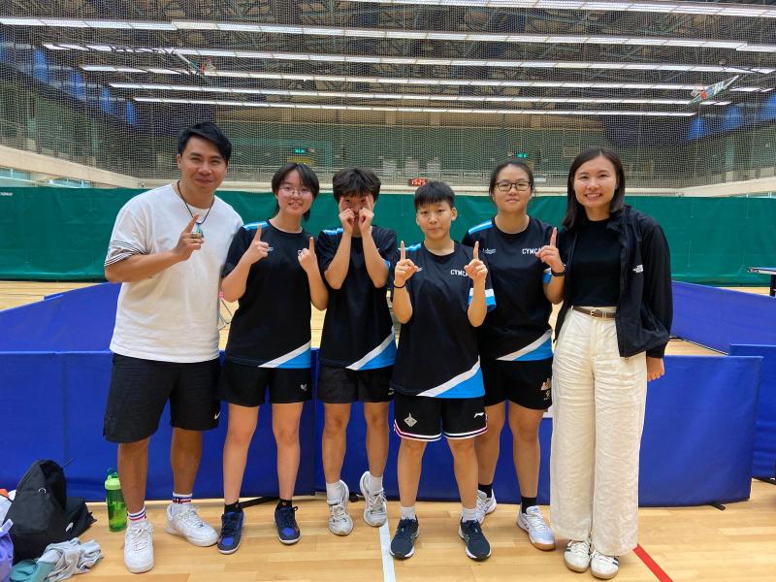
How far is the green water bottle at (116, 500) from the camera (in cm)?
247.5
